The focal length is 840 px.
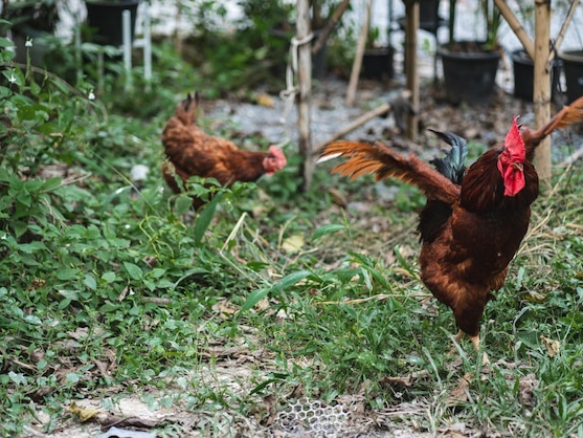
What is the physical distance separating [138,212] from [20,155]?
696 mm

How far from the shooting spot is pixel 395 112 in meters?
6.42

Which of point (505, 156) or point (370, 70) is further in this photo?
point (370, 70)

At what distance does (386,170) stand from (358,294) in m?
0.72

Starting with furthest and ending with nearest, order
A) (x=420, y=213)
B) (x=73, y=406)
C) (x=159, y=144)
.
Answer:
(x=159, y=144), (x=420, y=213), (x=73, y=406)

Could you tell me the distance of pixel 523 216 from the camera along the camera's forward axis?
11.1 feet

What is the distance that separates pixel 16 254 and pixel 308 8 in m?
2.59

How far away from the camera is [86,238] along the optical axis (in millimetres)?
4123

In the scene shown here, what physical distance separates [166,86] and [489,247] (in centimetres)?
482

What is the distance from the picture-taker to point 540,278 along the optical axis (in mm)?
4112

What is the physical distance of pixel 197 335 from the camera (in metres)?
3.74

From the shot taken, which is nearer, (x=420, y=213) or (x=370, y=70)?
(x=420, y=213)

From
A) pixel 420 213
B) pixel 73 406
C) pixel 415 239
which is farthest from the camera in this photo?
pixel 415 239

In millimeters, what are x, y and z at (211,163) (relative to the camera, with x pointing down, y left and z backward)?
(-340, 492, -5206)

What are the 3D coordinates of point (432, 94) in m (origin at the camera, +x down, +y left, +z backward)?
(-1.18, -1.34, -8.02)

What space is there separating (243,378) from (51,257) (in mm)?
1242

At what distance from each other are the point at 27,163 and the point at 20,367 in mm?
1441

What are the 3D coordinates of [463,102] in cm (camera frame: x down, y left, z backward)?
(-106, -156, -764)

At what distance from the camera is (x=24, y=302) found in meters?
3.78

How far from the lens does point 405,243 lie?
4825 mm

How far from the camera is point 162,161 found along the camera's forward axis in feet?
16.8

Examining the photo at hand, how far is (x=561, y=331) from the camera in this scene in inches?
144

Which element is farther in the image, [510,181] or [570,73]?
[570,73]
